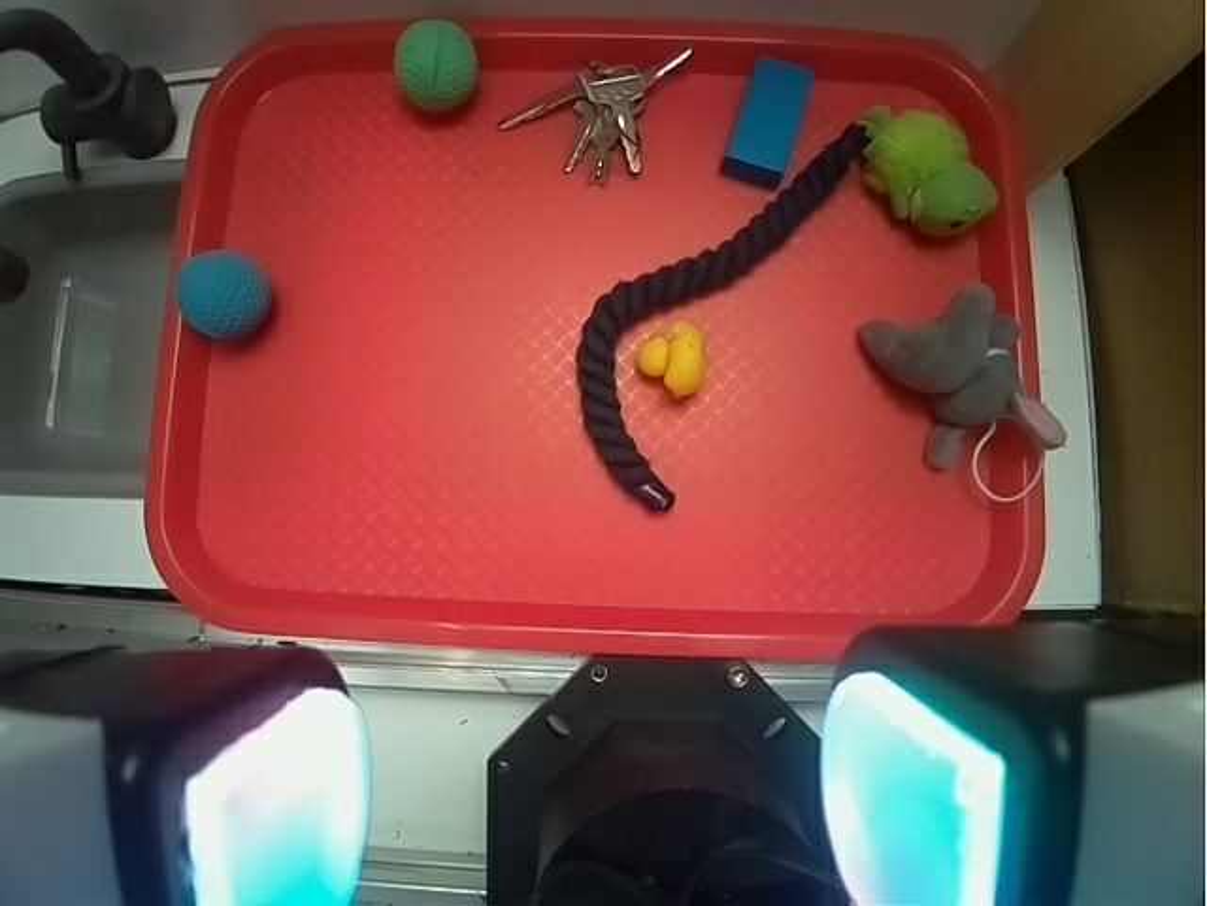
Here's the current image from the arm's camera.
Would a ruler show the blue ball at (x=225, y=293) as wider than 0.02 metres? yes
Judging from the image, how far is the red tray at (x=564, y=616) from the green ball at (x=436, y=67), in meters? approximately 0.275 metres
